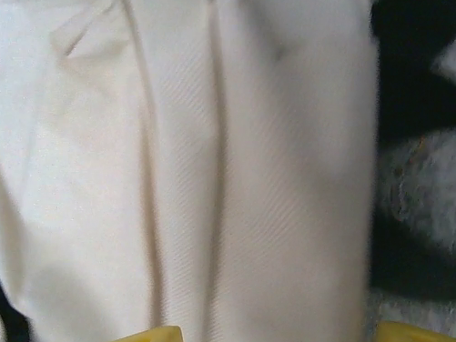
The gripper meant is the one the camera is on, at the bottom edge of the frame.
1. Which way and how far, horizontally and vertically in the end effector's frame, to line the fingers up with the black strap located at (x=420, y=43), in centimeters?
4.8 centimeters to the right, 7.1 centimeters up
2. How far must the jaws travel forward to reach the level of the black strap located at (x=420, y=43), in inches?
~2.5 inches
